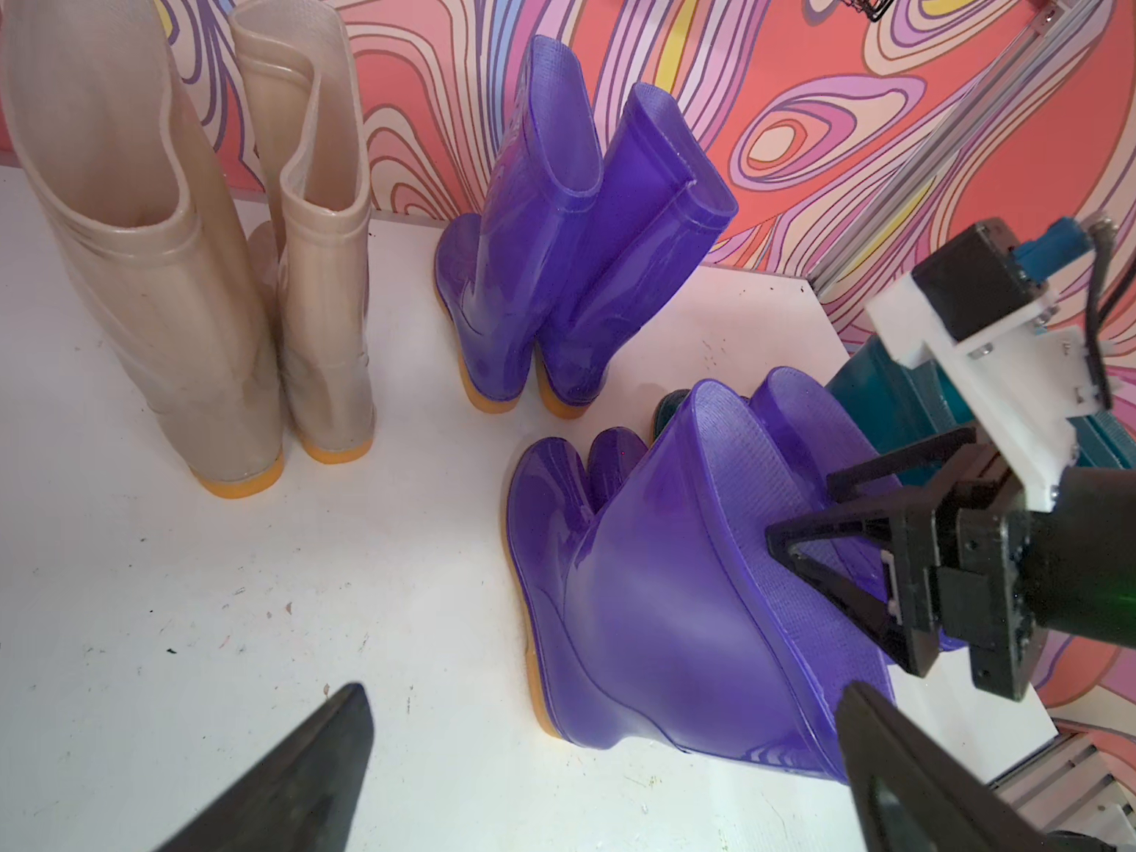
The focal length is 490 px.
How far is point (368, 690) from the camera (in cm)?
35.7
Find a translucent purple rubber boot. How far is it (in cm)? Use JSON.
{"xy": [667, 206], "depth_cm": 35.5}
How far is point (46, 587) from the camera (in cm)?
31.6
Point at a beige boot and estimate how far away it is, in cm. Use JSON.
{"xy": [113, 151], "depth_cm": 19.9}
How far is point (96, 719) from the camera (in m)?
0.298
